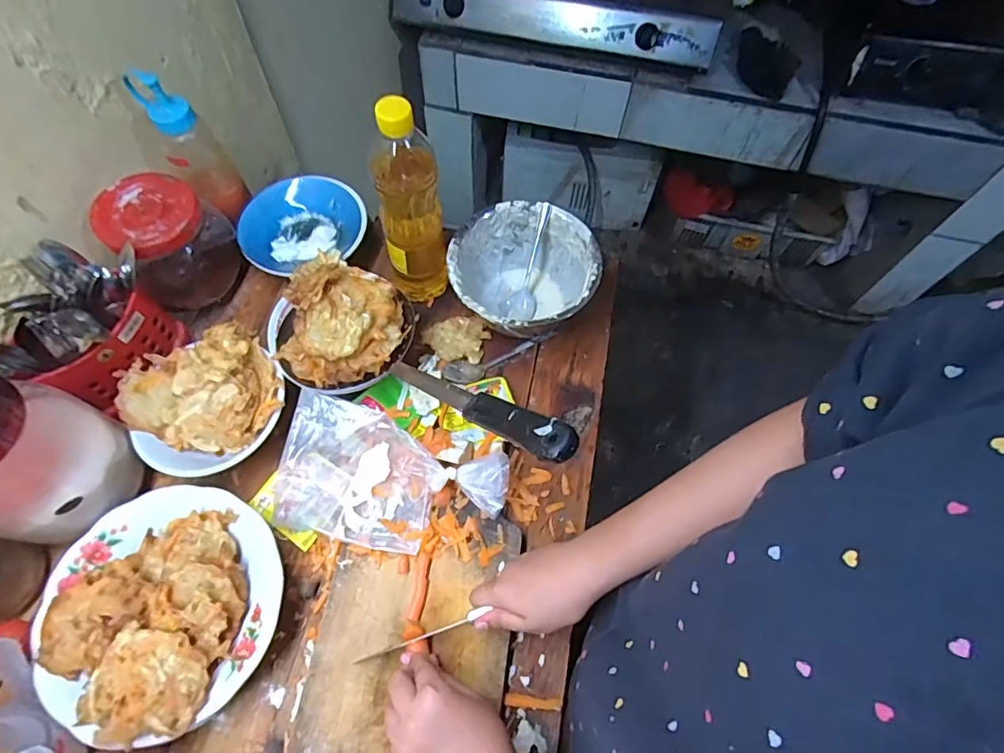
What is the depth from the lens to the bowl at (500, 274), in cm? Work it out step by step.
Opposite edges: (446, 269), (603, 269)
Actual size parallel to the image plane ≈ 19.1 cm
Apparent size = 603 - 446 = 157 px
Focal length ≈ 530 px
Depth = focal length * actual size / apparent size = 530 * 19.1 / 157 = 64.5 cm
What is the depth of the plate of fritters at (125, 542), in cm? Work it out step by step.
Opposite edges: (188, 485), (188, 730)
Actual size parallel to the image plane ≈ 22.4 cm
Apparent size = 730 - 485 = 245 px
Depth = focal length * actual size / apparent size = 530 * 22.4 / 245 = 48.5 cm
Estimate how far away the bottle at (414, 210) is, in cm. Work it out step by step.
Opposite edges: (391, 95), (426, 302)
Actual size parallel to the image plane ≈ 22.8 cm
Apparent size = sqrt((426 - 391)^2 + (302 - 95)^2) = 210 px
Depth = focal length * actual size / apparent size = 530 * 22.8 / 210 = 57.5 cm
